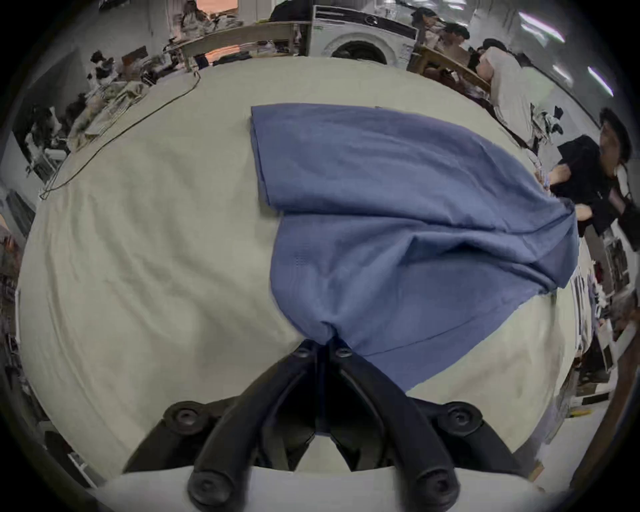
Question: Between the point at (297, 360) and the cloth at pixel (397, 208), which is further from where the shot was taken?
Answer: cloth at pixel (397, 208)

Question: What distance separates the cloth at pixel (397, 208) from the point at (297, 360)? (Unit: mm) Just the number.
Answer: 131

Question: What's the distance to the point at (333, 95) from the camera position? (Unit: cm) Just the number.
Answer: 23.0

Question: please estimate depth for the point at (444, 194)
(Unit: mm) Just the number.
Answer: 155

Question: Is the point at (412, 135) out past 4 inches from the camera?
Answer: yes

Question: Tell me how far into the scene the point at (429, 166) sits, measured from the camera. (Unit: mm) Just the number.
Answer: 165

